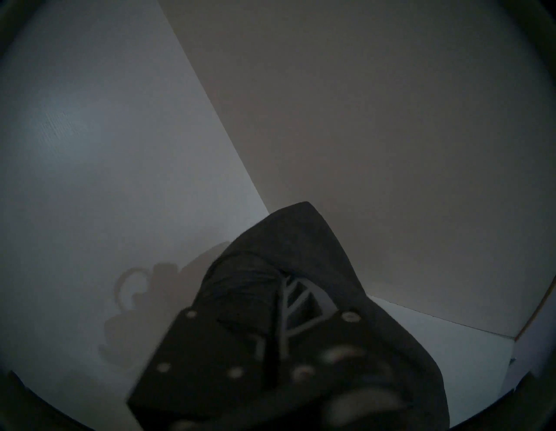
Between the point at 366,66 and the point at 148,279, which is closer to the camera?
the point at 366,66

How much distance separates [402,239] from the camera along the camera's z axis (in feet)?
0.974

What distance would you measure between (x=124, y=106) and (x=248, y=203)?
10.89 inches

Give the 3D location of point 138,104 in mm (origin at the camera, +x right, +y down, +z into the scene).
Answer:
(-205, -163, 287)

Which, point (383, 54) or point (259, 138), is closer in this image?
point (383, 54)

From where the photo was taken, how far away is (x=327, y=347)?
0.059 meters

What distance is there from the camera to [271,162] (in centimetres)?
37.0

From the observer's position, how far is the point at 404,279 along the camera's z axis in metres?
0.348

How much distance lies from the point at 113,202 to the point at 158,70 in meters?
0.216

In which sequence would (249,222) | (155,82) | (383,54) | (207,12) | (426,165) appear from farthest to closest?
1. (249,222)
2. (155,82)
3. (207,12)
4. (426,165)
5. (383,54)

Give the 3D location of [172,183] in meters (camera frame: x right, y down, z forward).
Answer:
(-0.169, -0.049, 0.341)

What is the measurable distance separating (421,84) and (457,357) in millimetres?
417

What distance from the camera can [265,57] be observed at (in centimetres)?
24.4

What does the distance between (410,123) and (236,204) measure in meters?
0.327

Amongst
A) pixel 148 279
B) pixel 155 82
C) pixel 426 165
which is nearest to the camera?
pixel 426 165

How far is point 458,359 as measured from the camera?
0.273m

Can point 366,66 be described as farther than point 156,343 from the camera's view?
No

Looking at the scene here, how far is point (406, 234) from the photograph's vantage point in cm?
28.7

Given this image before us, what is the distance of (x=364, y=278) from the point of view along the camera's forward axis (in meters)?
0.423

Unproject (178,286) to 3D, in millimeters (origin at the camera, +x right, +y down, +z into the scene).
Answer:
(-174, 133, 368)

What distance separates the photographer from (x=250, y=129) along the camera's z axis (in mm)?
349

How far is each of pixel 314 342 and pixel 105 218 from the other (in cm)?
33.9

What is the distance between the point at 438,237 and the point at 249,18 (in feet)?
1.195
